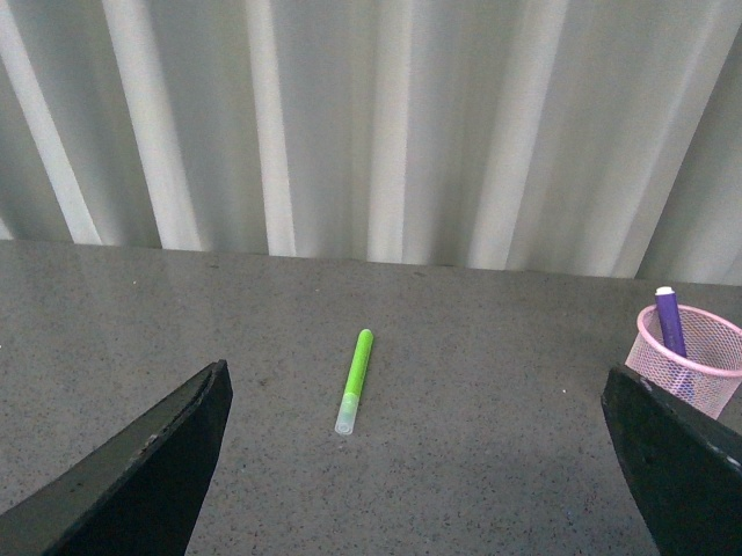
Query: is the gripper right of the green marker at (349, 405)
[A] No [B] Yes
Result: [B] Yes
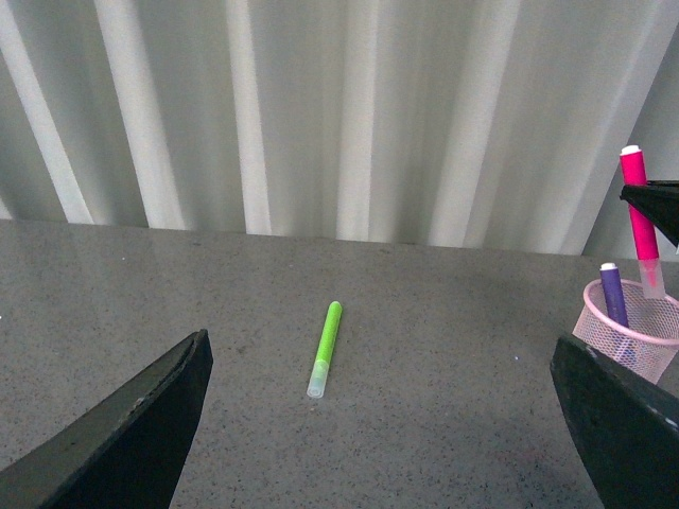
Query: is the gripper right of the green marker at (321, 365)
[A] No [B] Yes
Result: [B] Yes
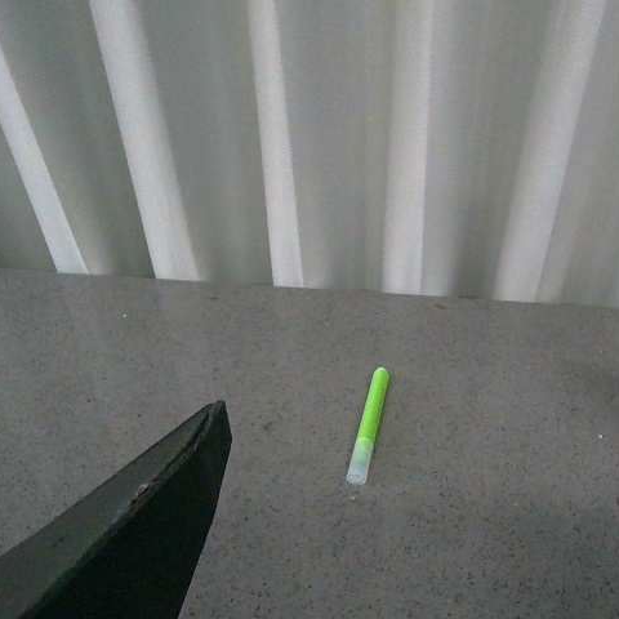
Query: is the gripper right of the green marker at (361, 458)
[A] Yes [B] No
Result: [A] Yes
